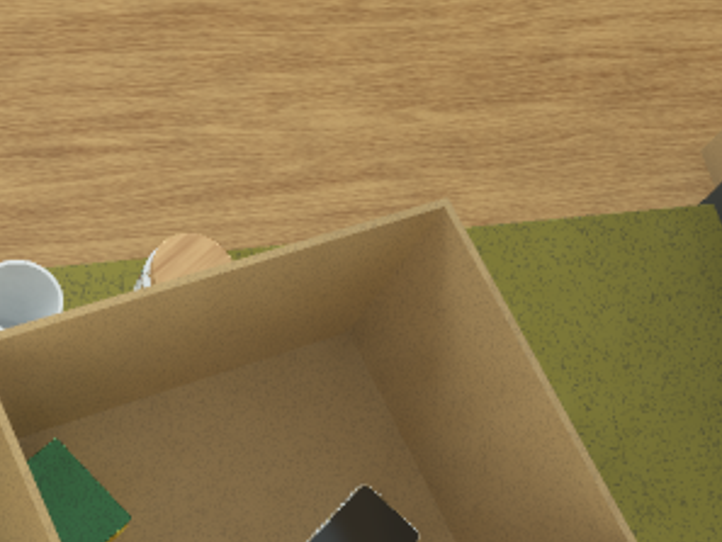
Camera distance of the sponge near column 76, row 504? 1.24 metres
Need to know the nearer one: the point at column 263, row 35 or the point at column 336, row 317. the point at column 336, row 317
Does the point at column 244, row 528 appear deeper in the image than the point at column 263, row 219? no
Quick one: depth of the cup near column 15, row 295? 1.30 metres
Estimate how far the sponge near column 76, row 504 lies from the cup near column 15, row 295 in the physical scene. 0.19 metres
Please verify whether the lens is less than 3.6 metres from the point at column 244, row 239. yes
